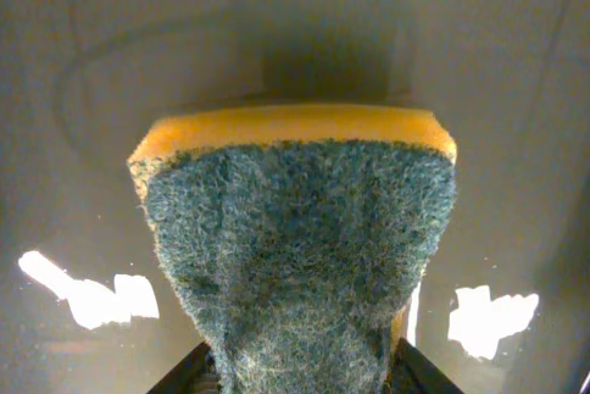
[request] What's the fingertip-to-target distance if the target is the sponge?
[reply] About 0.049 m from the sponge.
